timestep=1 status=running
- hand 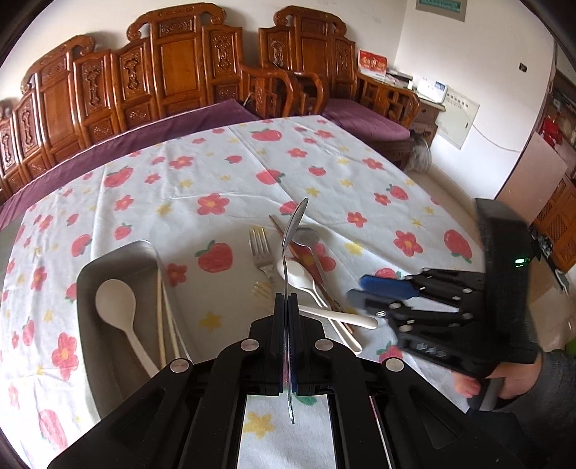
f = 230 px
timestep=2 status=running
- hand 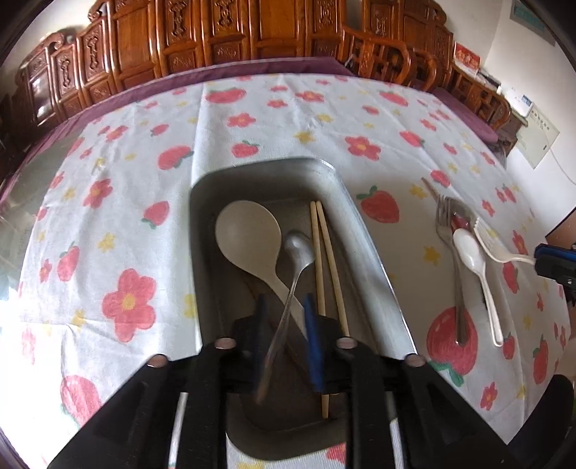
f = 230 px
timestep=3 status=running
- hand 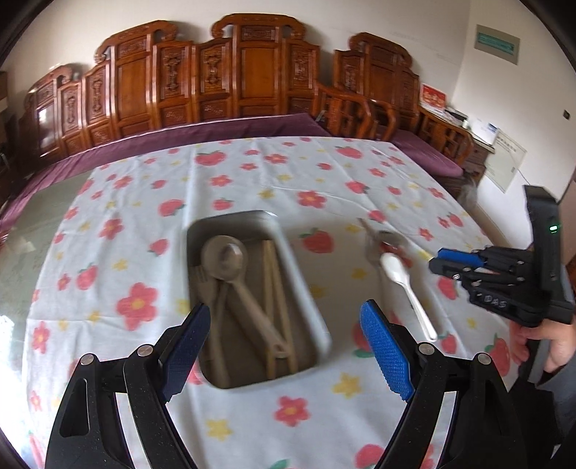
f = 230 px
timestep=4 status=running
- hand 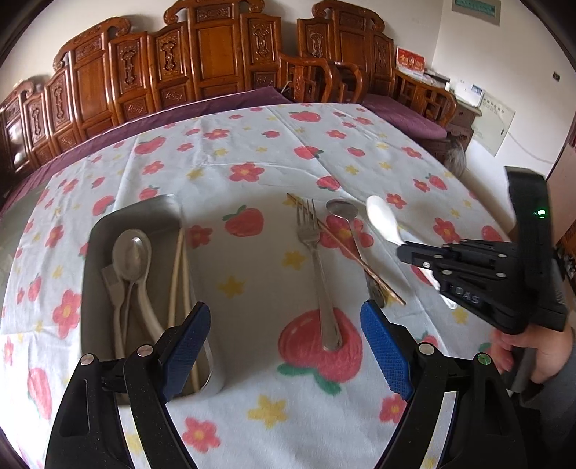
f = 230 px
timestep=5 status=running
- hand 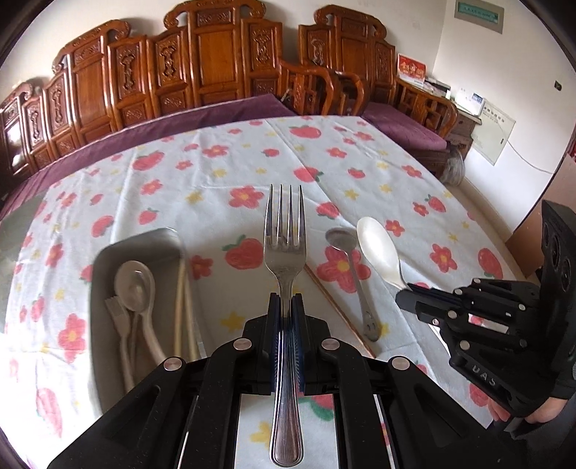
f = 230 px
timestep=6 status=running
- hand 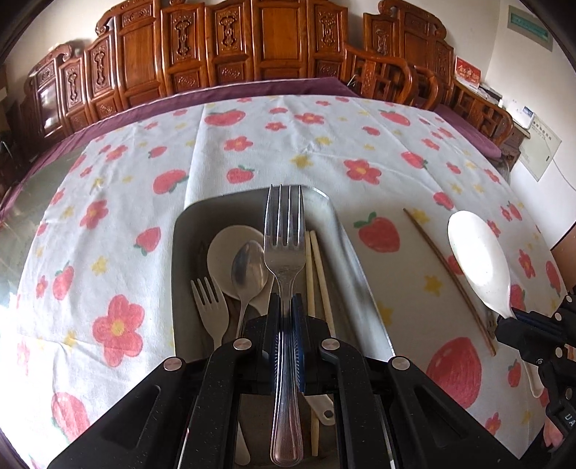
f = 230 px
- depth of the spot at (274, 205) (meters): 0.162
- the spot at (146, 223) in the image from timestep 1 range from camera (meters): 0.314
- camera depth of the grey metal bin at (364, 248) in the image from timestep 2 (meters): 0.157
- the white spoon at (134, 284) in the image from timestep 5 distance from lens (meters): 0.210
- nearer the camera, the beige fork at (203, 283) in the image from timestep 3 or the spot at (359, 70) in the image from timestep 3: beige fork at (203, 283) in the image from timestep 3
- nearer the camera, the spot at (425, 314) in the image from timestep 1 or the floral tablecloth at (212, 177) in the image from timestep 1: spot at (425, 314) in the image from timestep 1
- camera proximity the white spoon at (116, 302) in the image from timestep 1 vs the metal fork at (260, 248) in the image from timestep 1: white spoon
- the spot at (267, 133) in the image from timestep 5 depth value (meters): 0.503
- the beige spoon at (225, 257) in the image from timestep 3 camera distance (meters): 0.278
